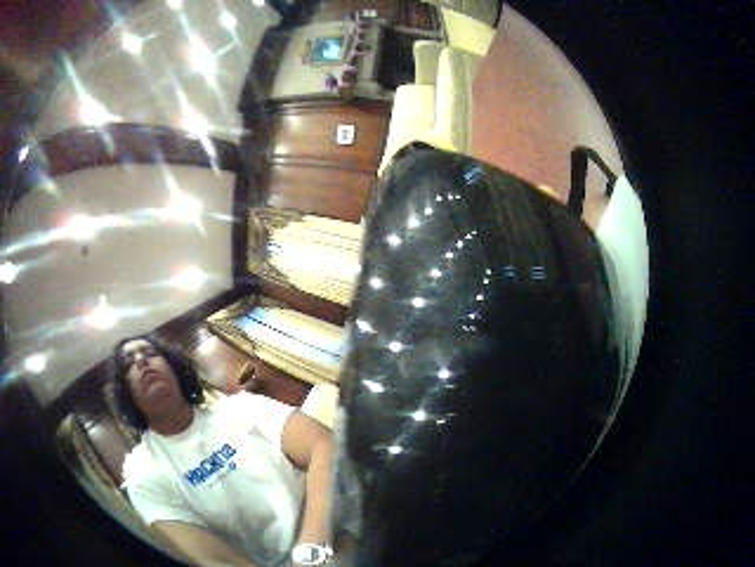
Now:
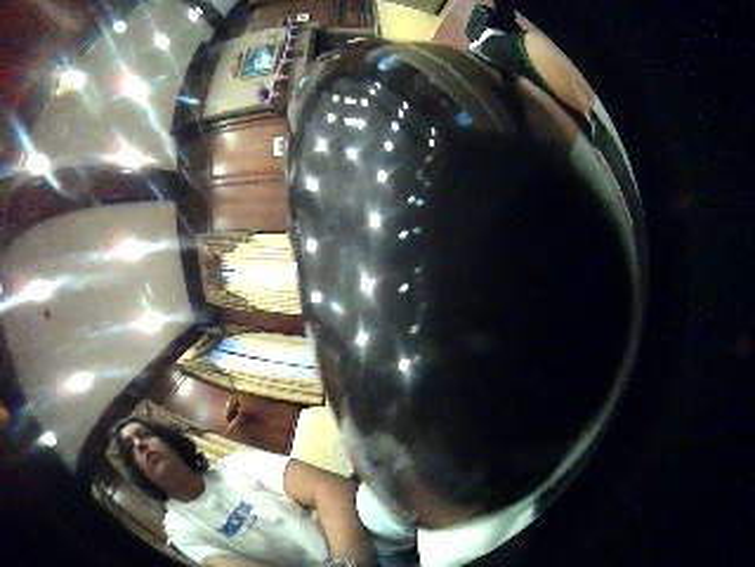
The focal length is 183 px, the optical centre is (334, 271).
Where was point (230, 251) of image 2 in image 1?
[280, 227]
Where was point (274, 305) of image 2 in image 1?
[314, 288]
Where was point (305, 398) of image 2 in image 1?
[320, 381]
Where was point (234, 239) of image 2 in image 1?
[287, 217]
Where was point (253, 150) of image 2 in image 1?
[317, 135]
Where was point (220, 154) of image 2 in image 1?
[283, 135]
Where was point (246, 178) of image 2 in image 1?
[307, 161]
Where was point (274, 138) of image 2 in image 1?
[339, 125]
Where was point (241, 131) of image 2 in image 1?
[306, 115]
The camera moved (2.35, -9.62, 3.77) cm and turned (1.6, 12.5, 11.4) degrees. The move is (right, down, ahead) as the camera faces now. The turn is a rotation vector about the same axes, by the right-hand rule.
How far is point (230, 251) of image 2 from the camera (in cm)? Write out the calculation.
In image 1: (280, 227)
Lens distortion: too large to triangulate
Depth by eye ≈ 334.7 cm
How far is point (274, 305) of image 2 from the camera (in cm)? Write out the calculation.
In image 1: (314, 288)
Lens distortion: small
With the camera's turn undone = (314, 288) rotated by (-1.6, -12.5, -11.4) degrees = (277, 302)
Parallax in x = 277 − 274 = 3 px, too small to triangulate
Depth by eye ≈ 360.8 cm
